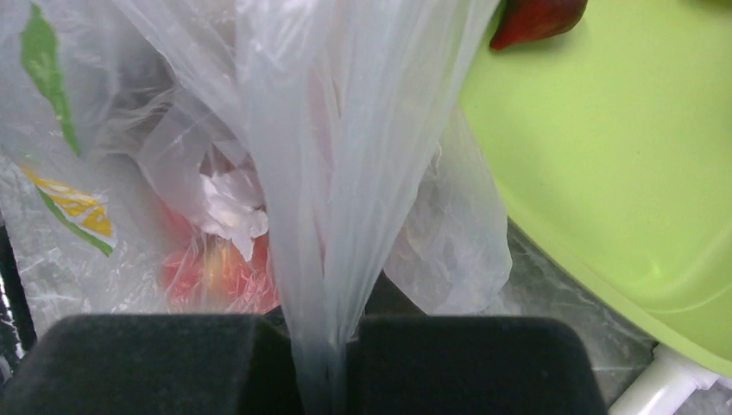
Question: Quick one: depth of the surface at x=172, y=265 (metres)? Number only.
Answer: 0.209

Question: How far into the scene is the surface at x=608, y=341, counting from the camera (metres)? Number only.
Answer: 0.268

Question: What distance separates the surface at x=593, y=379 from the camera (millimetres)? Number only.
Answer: 31

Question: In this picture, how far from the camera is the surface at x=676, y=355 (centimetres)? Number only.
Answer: 24.6

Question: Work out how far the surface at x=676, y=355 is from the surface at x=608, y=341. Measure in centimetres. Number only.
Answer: 3.8

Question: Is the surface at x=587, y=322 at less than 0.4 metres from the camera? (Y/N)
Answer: Y

